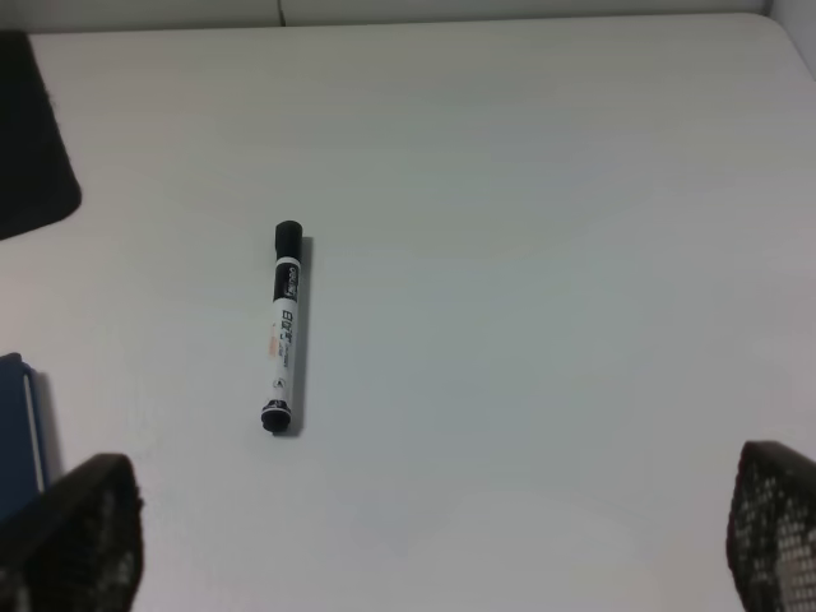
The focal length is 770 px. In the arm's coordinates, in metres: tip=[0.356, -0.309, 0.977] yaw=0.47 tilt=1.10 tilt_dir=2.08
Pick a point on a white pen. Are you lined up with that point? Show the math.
White pen: at (287, 327)
Going straight down, the gripper lands: below the image
Gap right in the image: about -0.089 m
Gap up in the image: about 0.219 m
Image right, in the arm's axes = (cos(yaw), sin(yaw)) = (cos(0.47), sin(0.47)) = (0.892, 0.453)
Image up, in the arm's axes = (-sin(yaw), cos(yaw)) = (-0.453, 0.892)
Move = gap right * image right + gap up * image up = -0.089 * (0.892, 0.453) + 0.219 * (-0.453, 0.892) = (-0.179, 0.155) m
New position = tip + move = (0.356, -0.309) + (-0.179, 0.155) = (0.177, -0.154) m
Distance to move = sqrt((-0.179)^2 + 0.155^2) = 0.237 m
Lined up (within 0.02 m)? 0.237 >= 0.02, so no
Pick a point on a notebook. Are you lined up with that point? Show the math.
Notebook: at (19, 422)
Going straight down, the gripper lands: below the image
Gap right in the image: about -0.220 m
Gap up in the image: about 0.160 m
Image right, in the arm's axes = (cos(yaw), sin(yaw)) = (cos(0.47), sin(0.47)) = (0.892, 0.453)
Image up, in the arm's axes = (-sin(yaw), cos(yaw)) = (-0.453, 0.892)
Move = gap right * image right + gap up * image up = -0.220 * (0.892, 0.453) + 0.160 * (-0.453, 0.892) = (-0.269, 0.043) m
New position = tip + move = (0.356, -0.309) + (-0.269, 0.043) = (0.087, -0.266) m
Distance to move = sqrt((-0.269)^2 + 0.043^2) = 0.272 m
Lined up (within 0.02 m)? 0.272 >= 0.02, so no
